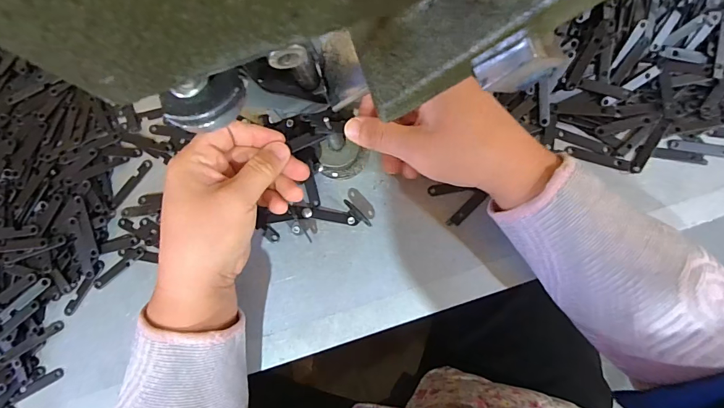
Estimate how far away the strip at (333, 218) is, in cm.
31.9
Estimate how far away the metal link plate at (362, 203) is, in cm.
32.3
